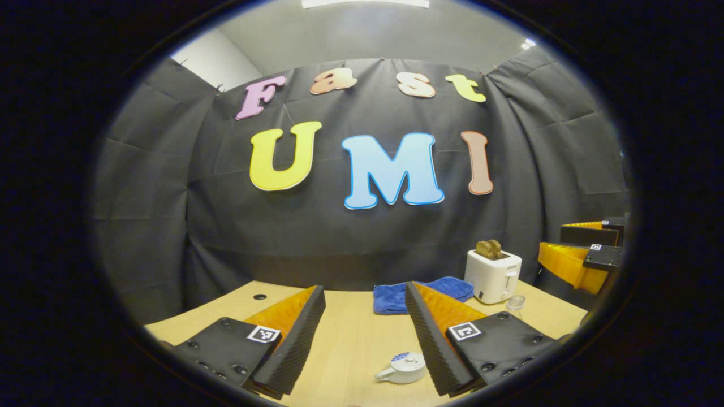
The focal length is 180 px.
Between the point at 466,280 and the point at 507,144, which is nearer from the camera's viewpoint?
the point at 466,280

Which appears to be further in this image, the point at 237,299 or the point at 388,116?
the point at 388,116

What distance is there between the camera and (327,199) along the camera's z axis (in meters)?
0.651

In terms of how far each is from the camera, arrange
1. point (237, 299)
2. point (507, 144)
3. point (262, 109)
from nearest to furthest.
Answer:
point (237, 299)
point (507, 144)
point (262, 109)

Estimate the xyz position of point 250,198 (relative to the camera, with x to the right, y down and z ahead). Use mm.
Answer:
(-463, -61, 657)

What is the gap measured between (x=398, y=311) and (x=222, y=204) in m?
0.872

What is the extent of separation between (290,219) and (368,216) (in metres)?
0.296

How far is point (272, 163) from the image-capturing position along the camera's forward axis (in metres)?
0.663

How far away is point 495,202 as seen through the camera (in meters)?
0.616

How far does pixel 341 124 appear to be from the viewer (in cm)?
67.5

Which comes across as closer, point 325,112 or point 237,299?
point 237,299

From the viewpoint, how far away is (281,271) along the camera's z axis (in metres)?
0.667

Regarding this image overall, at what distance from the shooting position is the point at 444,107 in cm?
64.1

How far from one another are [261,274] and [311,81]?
1123 millimetres

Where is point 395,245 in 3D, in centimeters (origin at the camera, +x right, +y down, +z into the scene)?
(12.5, 13.6, 62.6)

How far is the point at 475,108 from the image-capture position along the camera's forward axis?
62.3cm

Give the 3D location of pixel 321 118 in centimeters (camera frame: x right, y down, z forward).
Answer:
(-17.1, -45.8, 68.1)

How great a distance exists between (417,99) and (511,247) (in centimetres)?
88.0

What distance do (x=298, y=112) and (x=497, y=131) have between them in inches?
37.92

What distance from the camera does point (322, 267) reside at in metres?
0.646

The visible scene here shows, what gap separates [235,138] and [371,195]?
0.770m

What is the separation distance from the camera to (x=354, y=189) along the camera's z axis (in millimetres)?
646

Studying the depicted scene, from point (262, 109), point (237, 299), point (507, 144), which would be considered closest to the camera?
point (237, 299)
